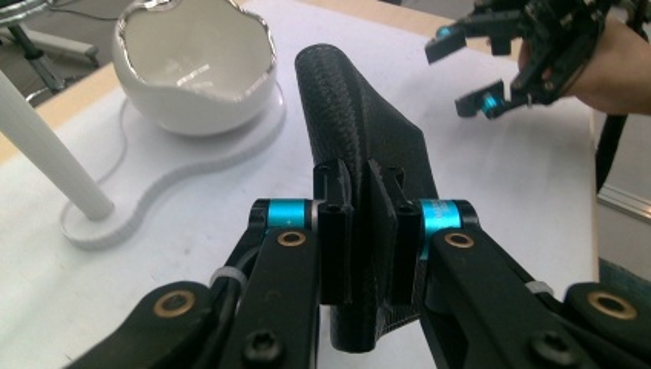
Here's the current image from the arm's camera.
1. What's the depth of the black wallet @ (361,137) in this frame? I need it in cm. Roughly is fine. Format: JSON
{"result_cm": 11}
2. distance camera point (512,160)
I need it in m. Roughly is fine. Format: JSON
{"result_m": 0.33}
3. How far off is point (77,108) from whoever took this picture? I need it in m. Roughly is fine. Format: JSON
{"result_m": 0.37}
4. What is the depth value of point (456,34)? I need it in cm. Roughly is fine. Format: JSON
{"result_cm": 32}
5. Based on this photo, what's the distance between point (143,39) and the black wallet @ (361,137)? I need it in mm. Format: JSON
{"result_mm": 248}
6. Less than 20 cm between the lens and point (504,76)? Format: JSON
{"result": false}
